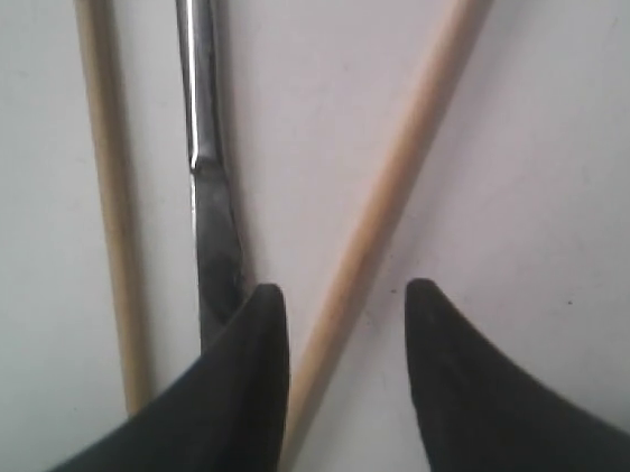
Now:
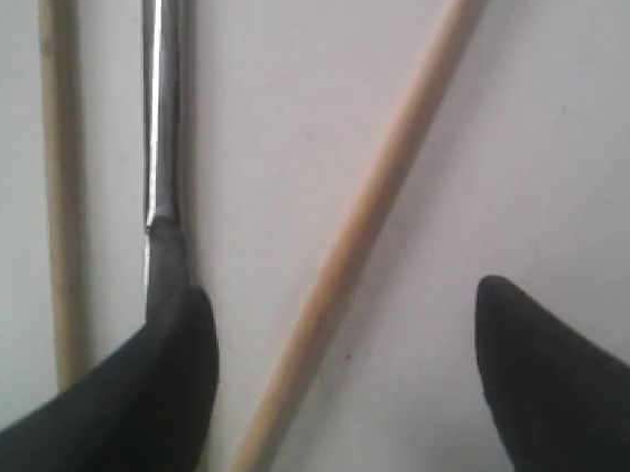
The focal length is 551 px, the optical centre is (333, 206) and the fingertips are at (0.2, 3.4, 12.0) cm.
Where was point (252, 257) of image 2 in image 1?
[295, 197]
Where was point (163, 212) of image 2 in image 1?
[206, 153]
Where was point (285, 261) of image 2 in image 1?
[327, 200]
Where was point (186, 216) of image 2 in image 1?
[228, 155]
